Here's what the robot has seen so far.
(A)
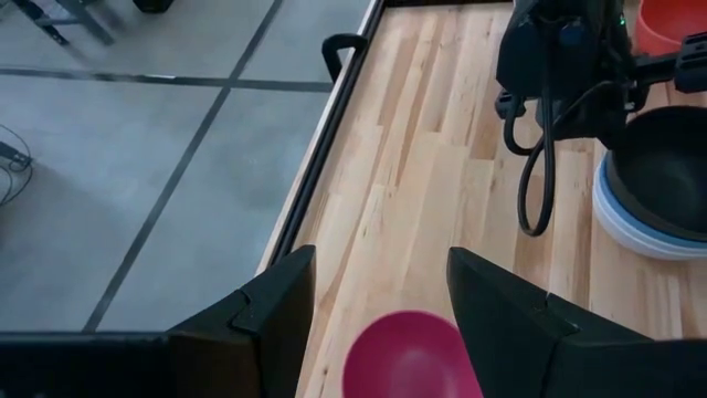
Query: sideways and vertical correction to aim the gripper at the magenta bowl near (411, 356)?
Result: Right by 2.1 inches and down by 10.0 inches
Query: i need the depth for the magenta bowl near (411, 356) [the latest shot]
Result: 16.4 inches
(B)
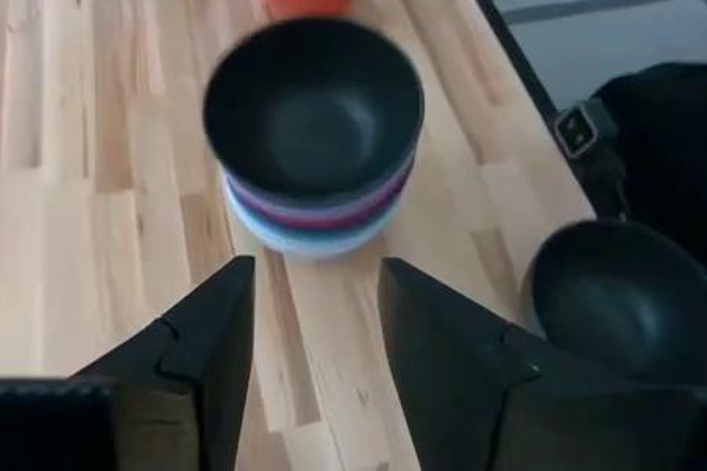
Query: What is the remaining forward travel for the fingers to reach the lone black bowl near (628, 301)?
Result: 11.1 inches
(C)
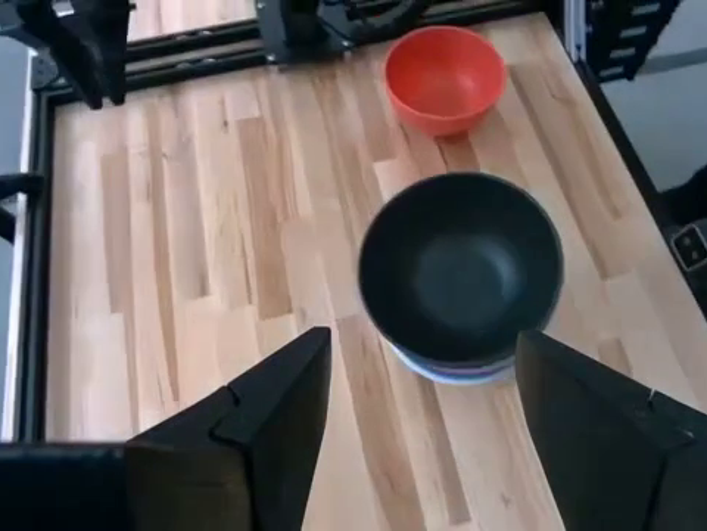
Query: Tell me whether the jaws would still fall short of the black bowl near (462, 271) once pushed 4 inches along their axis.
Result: Yes
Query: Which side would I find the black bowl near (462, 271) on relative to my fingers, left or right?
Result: Right
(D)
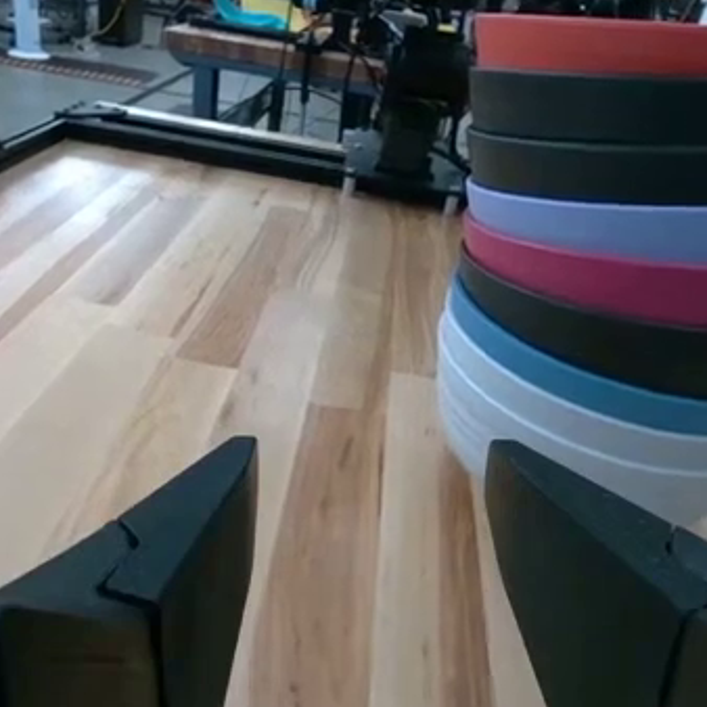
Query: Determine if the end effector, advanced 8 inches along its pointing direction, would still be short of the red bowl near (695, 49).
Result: No
